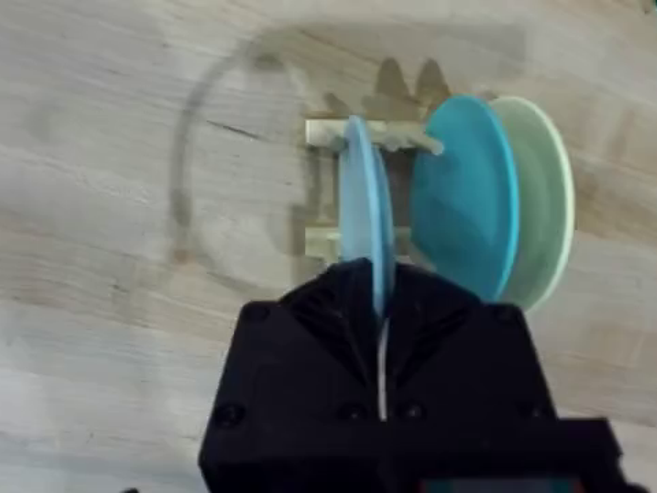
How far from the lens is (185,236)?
0.32 metres

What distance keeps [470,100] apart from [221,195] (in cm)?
15.9

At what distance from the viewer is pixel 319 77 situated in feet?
0.98

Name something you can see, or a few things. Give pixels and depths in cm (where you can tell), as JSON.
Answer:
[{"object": "wooden dish rack", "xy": [330, 134], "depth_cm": 29.1}, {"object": "teal plate", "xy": [466, 206], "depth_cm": 24.1}, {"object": "light blue plate", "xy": [363, 206]}, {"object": "pale cream-green plate", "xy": [545, 185], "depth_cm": 21.4}]

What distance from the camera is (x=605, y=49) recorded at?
304 millimetres

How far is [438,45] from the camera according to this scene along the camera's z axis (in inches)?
11.70

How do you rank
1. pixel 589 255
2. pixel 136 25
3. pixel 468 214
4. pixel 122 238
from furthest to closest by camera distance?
pixel 589 255 > pixel 122 238 > pixel 136 25 > pixel 468 214

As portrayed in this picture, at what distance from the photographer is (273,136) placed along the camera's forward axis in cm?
30.5

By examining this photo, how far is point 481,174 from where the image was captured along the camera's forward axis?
22.8 centimetres

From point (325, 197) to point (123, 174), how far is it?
119 millimetres

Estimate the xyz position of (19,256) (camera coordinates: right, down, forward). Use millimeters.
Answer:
(-182, 6, 315)

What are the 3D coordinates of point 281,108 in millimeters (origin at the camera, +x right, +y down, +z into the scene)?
(-28, -82, 301)

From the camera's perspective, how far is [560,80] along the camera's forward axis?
30.7 centimetres

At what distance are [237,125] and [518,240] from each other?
0.17 metres

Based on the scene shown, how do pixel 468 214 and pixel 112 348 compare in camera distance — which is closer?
pixel 468 214

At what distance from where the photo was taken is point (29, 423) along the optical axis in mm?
346

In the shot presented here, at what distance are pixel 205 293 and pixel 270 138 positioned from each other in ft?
0.35

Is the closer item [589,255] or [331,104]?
[331,104]
